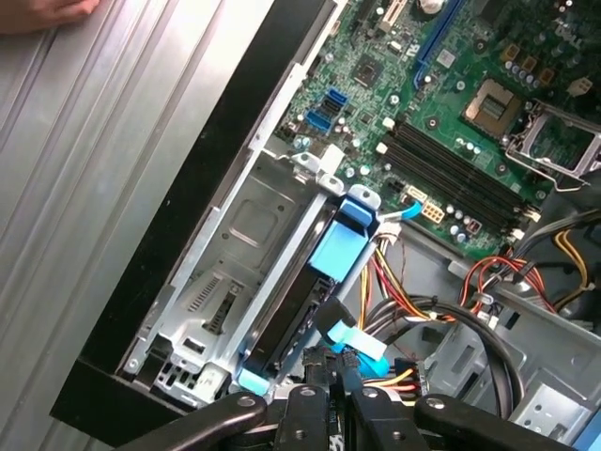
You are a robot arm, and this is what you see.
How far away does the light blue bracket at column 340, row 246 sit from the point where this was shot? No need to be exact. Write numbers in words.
one hundred ninety-four millimetres
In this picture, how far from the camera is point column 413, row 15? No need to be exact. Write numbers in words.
three hundred fifteen millimetres
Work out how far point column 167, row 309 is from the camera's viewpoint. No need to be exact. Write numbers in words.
one hundred eighty-six millimetres
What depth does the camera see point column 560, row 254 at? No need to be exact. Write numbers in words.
three hundred fifty-five millimetres
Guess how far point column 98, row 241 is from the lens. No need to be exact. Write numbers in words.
three hundred fifty-two millimetres
